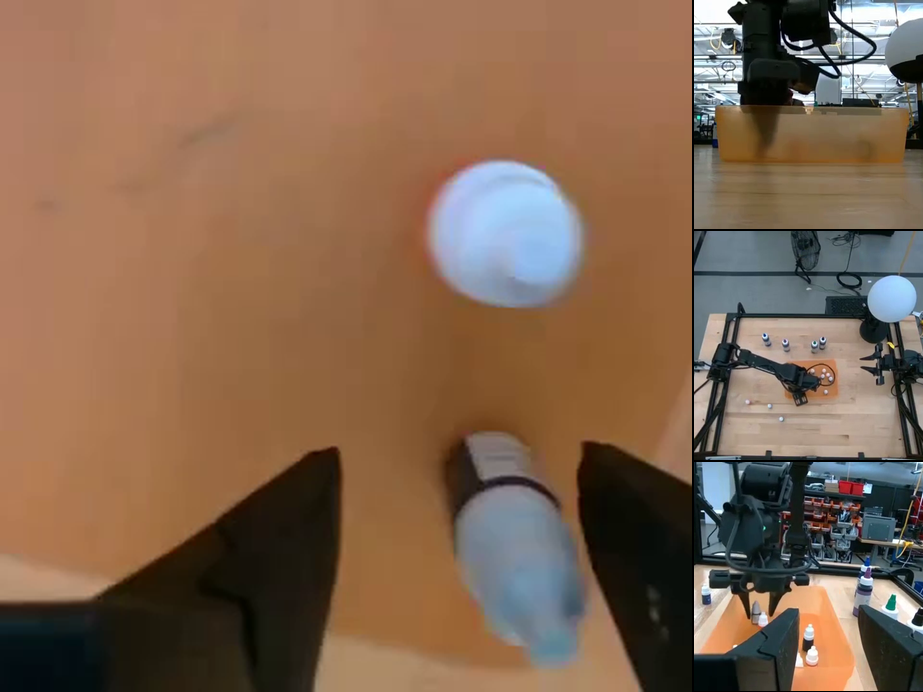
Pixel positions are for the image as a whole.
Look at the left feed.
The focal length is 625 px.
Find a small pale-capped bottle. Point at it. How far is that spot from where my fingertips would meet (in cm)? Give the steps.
Where the fingertips would meet: pixel (455, 461), depth: about 11.0 cm
Small pale-capped bottle: pixel (508, 548), depth: about 8.1 cm
Forward = object depth - fingertip depth = 8.1 - 11.0 = -2.9 cm
Right of the fingertips: about 0.4 cm
Down from the fingertips: about 0.7 cm
Total distance = sqrt(forward^2 + right^2 + down^2) = sqrt((-2.9)^2 + 0.4^2 + 0.7^2) = 3.0 cm
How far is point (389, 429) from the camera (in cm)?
12.1
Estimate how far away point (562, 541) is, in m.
0.08
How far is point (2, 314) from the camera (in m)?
0.11
